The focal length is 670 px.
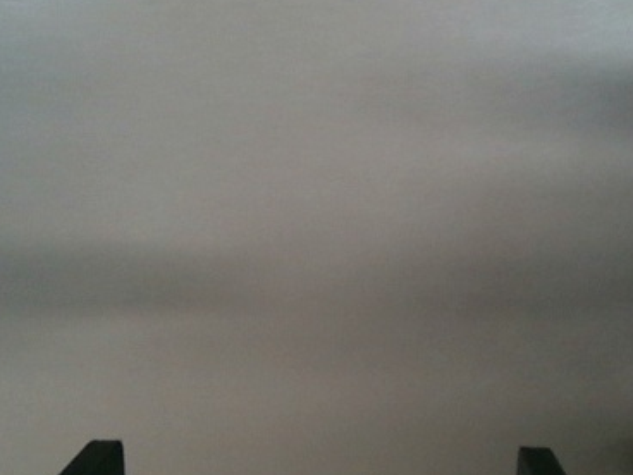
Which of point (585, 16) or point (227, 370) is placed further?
point (227, 370)

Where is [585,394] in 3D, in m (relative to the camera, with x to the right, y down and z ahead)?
(0.145, 0.085, 0.348)

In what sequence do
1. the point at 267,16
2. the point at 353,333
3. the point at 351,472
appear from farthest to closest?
the point at 351,472
the point at 353,333
the point at 267,16

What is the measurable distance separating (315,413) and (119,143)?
163 millimetres

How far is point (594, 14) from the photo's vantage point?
11.49 inches

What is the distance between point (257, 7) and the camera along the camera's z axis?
0.284m

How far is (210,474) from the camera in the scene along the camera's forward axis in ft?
1.141

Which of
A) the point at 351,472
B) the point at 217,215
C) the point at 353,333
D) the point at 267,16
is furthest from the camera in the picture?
the point at 351,472

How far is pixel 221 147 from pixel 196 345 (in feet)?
0.318

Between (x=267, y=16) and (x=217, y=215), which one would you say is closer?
(x=267, y=16)

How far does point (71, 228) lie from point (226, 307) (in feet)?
0.257

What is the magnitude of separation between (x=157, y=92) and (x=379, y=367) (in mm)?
169

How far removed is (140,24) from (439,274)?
176 mm

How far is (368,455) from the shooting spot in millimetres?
351

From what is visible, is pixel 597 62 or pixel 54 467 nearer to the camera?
pixel 597 62

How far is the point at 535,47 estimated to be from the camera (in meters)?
0.295

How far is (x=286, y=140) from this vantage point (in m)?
0.301

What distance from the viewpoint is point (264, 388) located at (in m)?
0.336

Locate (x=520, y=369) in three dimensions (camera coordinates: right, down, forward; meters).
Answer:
(0.106, 0.069, 0.341)

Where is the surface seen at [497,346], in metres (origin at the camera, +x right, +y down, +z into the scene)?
(0.093, 0.056, 0.337)

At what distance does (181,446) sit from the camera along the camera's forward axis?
342 mm

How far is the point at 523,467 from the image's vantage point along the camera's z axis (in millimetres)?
140

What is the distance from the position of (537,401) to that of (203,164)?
211 millimetres
